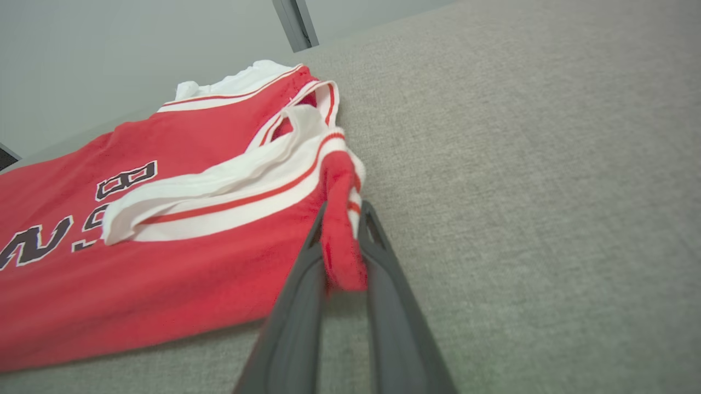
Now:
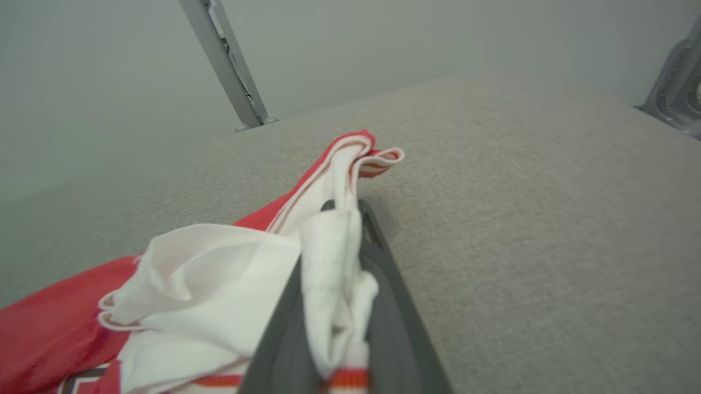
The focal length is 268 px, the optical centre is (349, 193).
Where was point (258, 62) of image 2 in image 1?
out of view
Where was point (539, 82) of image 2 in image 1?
out of view
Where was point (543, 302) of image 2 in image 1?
[613, 105]
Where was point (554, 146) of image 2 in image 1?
[624, 16]
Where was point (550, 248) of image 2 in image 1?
[619, 75]
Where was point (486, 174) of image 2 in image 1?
[557, 37]
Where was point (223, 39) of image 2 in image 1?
out of view
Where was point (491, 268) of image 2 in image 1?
[564, 90]
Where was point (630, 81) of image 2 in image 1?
out of view
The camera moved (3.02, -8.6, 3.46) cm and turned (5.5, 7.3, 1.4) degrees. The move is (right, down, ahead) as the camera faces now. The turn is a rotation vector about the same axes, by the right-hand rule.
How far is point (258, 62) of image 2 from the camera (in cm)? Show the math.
In image 1: out of view, so can't triangulate
Depth by eye ≈ 52.8 cm
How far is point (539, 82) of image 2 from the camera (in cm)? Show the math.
In image 1: out of view, so can't triangulate
Depth by eye ≈ 26.7 cm
